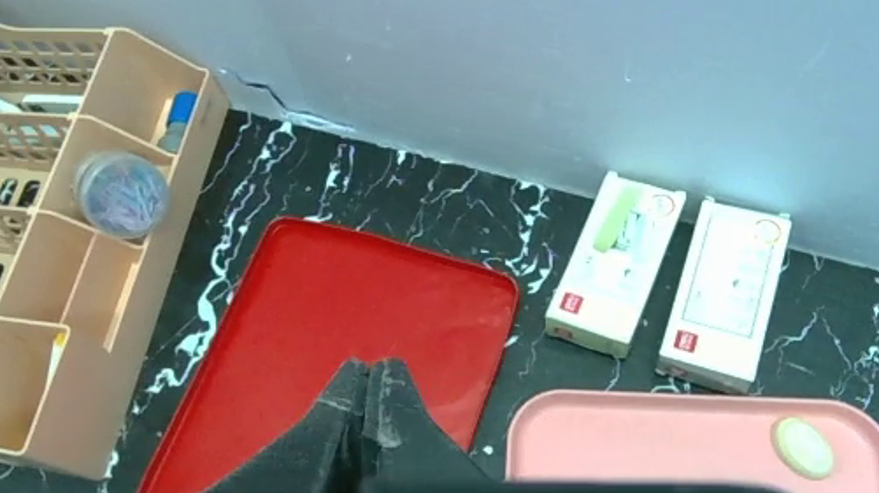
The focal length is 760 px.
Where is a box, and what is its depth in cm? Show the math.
Pixel: (600, 295)
Endpoints: (583, 344), (643, 185)
Size in the image = sqrt((643 - 583)^2 + (344 - 185)^2) = 170 px
Physical size: about 11.5 cm
Depth = focal length * physical size / size in the image = 760 * 11.5 / 170 = 51.4 cm
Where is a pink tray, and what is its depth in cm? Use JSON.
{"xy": [590, 435], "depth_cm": 47.5}
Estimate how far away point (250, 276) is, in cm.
57.1
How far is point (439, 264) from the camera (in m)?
0.55
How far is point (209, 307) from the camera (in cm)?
57.1
